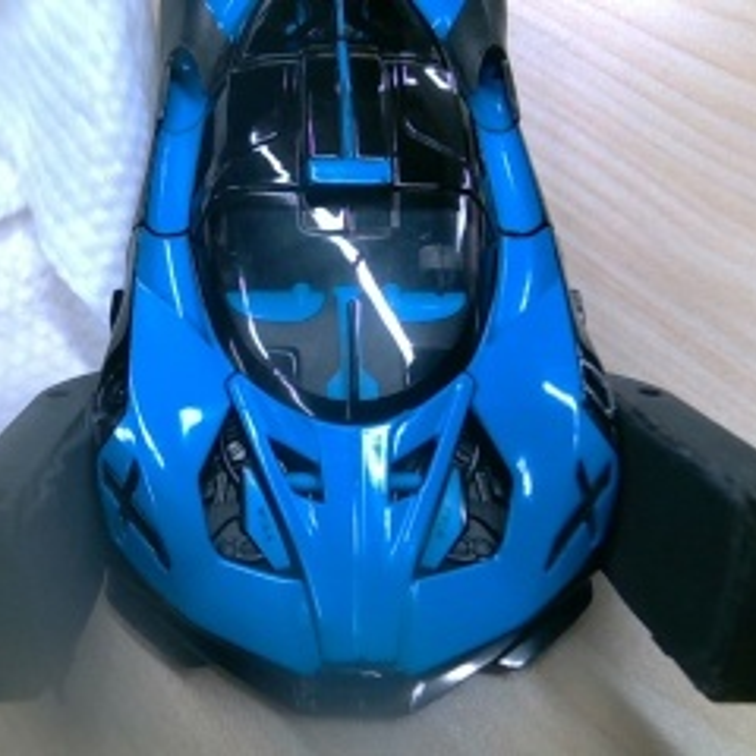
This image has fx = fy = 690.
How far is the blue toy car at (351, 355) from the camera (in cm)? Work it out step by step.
Actual size ≈ 6.4 cm
Edge pixels: (108, 355), (593, 355)
Size in pixels = 593 − 108 = 485 px
Depth = focal length × actual size / size in pixels = 690 × 6.4 / 485 = 9.1 cm
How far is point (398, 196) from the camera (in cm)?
9.7
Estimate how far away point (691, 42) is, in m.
0.162
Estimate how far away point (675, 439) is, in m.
0.070
